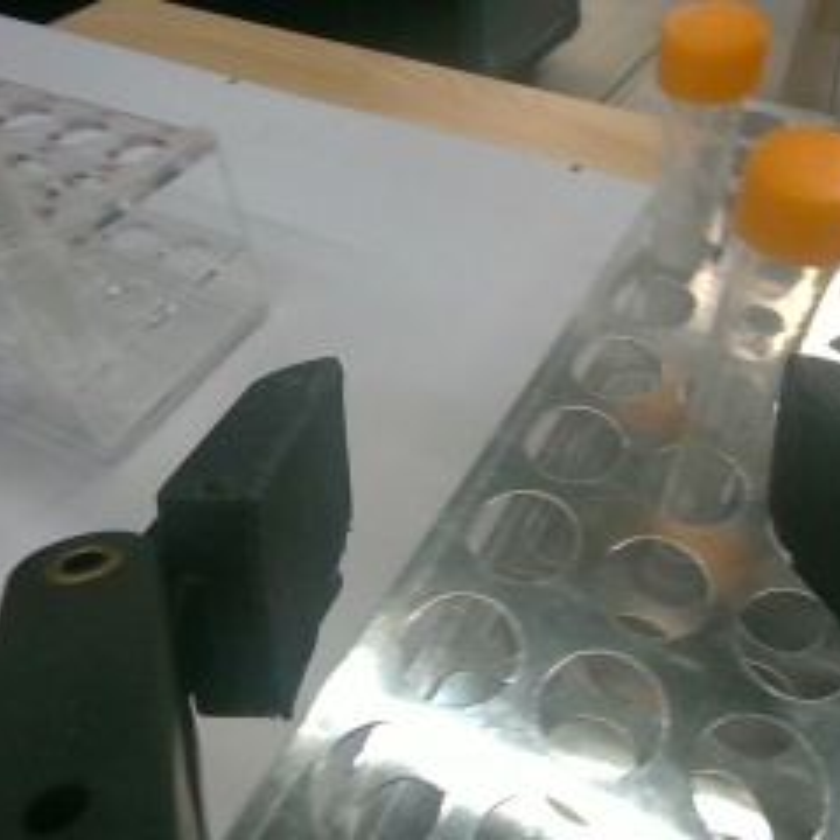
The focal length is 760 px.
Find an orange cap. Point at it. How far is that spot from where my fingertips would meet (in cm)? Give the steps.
Where the fingertips would meet: pixel (566, 464), depth ≈ 11.2 cm
Orange cap: pixel (705, 61), depth ≈ 14.3 cm
Forward = object depth - fingertip depth = 14.3 - 11.2 = 3.1 cm
Right of the fingertips ≈ 2.9 cm
Down from the fingertips ≈ -7.4 cm
Straight-line distance = sqrt(forward^2 + right^2 + down^2) = sqrt(3.1^2 + 2.9^2 + (-7.4)^2) = 8.5 cm
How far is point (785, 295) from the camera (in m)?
0.12
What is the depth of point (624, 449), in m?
0.15
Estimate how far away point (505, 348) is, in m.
0.27
